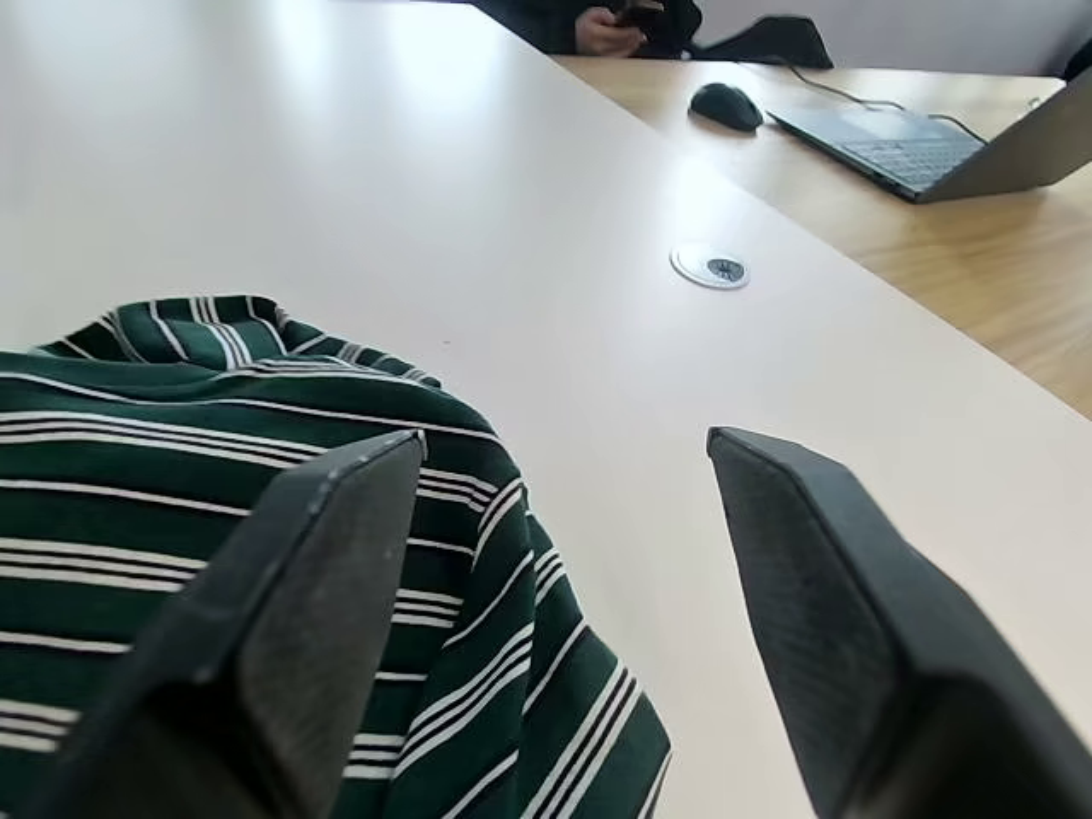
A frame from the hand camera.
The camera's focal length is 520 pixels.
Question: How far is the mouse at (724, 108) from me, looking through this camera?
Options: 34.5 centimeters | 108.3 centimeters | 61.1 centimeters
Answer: 61.1 centimeters

